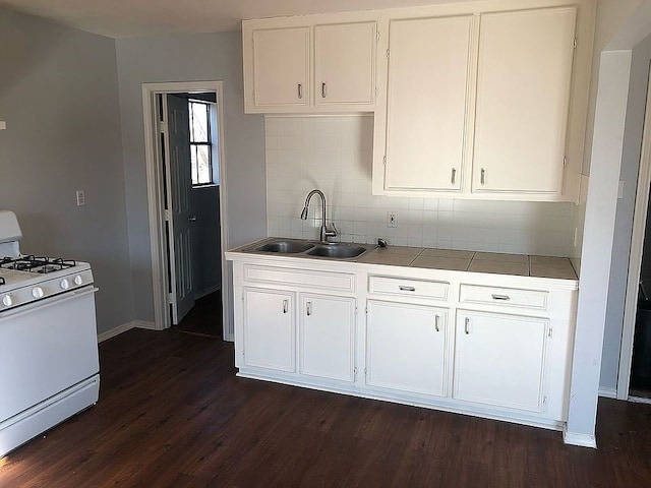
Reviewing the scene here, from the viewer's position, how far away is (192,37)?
4004mm

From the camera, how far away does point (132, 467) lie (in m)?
2.63

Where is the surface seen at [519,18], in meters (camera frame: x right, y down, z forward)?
(1.06, -1.24, 2.92)

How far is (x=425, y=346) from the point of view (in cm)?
313

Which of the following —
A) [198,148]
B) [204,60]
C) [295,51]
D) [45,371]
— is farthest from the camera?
[198,148]

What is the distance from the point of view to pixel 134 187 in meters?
4.40

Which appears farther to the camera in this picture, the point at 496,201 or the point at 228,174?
the point at 228,174

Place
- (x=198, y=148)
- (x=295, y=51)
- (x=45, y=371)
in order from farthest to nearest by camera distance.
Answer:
(x=198, y=148) → (x=295, y=51) → (x=45, y=371)

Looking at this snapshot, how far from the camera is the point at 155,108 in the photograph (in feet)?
14.0

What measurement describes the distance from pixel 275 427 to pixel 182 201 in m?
2.43

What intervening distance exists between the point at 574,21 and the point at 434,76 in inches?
30.2

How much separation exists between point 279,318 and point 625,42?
240 centimetres

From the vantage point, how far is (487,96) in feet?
9.95

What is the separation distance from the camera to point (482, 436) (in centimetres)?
292

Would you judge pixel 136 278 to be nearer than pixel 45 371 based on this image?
No

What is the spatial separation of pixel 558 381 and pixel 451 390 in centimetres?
59

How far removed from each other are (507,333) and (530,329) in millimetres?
125

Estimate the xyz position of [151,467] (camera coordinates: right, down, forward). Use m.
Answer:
(-0.86, 1.10, 2.63)

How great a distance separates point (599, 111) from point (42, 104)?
344cm

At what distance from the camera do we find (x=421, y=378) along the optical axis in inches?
125

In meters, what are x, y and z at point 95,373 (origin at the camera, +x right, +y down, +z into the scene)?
(-1.38, 0.78, 3.18)

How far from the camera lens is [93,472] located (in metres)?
2.59

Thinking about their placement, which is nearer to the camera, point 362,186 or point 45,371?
point 45,371
